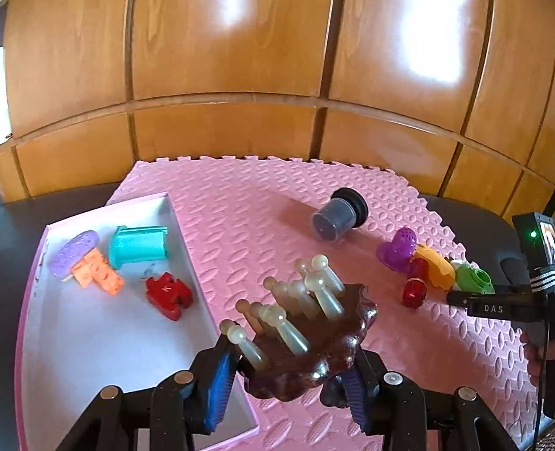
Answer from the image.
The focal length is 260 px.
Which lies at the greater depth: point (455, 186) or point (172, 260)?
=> point (455, 186)
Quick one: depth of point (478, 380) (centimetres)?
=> 16.6
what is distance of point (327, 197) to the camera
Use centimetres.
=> 40.9
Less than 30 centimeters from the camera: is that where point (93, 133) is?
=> No.
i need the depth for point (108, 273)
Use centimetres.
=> 20.6
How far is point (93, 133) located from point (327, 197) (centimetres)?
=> 49.5
